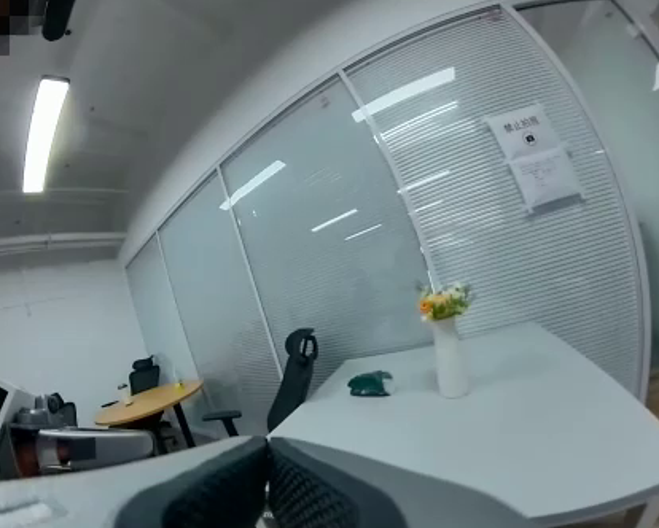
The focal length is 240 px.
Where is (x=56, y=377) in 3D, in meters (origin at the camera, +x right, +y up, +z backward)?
(-2.903, -1.079, -1.311)

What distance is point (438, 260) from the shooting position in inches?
47.80

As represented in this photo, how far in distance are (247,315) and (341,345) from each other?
0.75 metres

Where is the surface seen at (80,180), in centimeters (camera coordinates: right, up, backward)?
(-313.3, 134.6, -212.0)

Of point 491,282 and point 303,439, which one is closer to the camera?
point 303,439

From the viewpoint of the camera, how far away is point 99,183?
2387mm

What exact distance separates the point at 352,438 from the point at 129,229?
335.0cm

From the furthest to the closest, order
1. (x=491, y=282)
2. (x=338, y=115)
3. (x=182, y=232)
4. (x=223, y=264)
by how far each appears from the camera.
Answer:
(x=182, y=232) > (x=223, y=264) > (x=338, y=115) > (x=491, y=282)

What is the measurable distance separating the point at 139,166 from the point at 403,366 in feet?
11.17

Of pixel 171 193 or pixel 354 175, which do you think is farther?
pixel 171 193

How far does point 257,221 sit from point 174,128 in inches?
63.35

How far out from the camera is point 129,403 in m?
1.27

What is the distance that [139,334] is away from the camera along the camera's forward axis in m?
2.35

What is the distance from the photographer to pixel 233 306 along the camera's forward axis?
1726 millimetres

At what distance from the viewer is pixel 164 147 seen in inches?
83.61

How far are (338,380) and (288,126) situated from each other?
5.228 feet

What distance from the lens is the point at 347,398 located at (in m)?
0.82

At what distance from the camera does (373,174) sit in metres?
1.35

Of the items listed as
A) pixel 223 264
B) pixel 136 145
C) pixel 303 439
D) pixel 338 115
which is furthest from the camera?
pixel 136 145

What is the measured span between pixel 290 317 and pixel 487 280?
114.7 cm

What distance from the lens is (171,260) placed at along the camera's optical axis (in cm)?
205.6

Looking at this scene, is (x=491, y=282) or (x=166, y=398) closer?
(x=491, y=282)

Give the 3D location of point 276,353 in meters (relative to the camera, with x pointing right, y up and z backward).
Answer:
(-0.364, -0.632, -1.570)
